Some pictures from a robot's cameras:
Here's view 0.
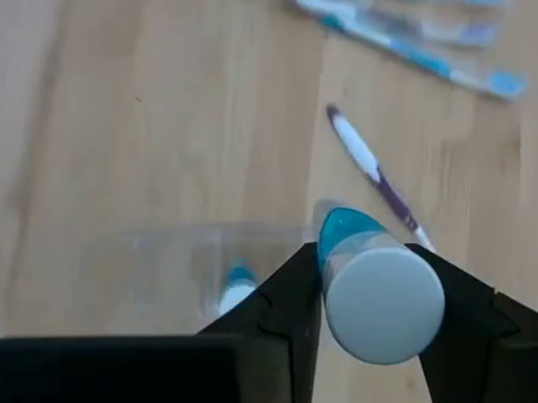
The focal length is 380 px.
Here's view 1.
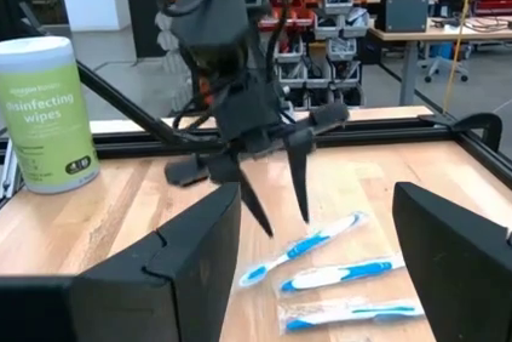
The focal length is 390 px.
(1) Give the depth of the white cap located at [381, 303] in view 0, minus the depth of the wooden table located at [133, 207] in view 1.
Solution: -45.5 cm.
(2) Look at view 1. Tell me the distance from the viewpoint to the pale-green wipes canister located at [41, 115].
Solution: 52.0 cm.
